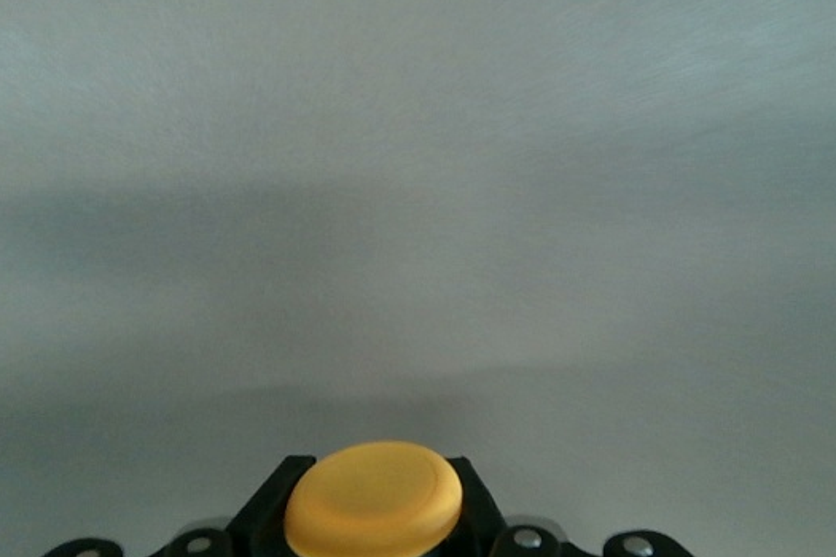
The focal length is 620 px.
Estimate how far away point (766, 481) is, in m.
0.219
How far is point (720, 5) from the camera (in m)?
0.189
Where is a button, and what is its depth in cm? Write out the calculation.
Position in the image: (373, 505)
Edge pixels: (287, 507), (460, 507)
Size in pixels = 460 - 287 = 173 px
Actual size ≈ 3.6 cm
Distance from the camera = focal length · actual size / size in pixels = 620 · 3.6 / 173 = 12.9 cm
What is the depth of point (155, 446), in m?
0.224
